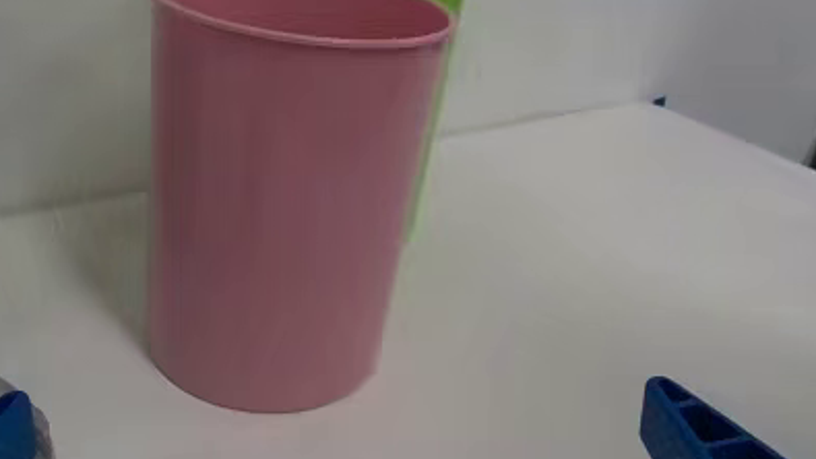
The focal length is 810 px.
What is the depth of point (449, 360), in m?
0.521
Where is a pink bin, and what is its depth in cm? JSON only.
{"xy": [288, 141], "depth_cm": 38.4}
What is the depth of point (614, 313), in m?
0.596
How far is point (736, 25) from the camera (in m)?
1.135
